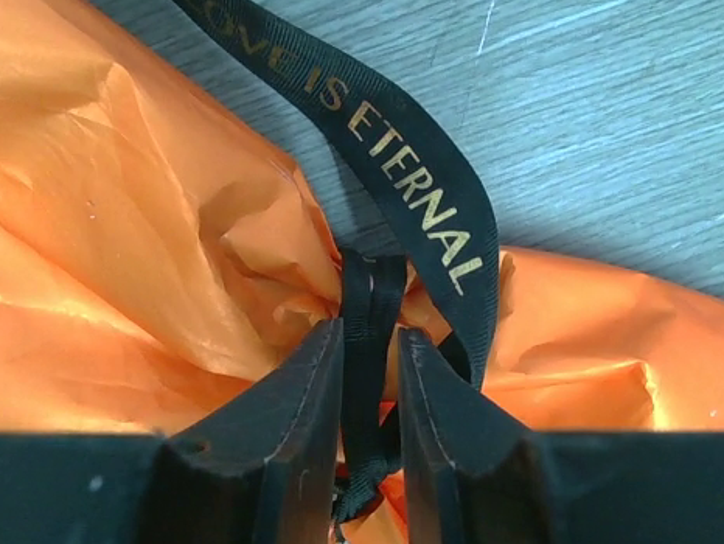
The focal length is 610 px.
How far would I have to move to get from pixel (x=532, y=408) to pixel (x=639, y=156) in a straight line, in inches? Round it. Digits only.
3
Roughly how far is pixel (x=586, y=233) from pixel (x=100, y=67) in the actual scene, in inches? Round it. Digits only.
6
What is the depth value of pixel (x=689, y=38), in inches? Round it. Digits only.
7
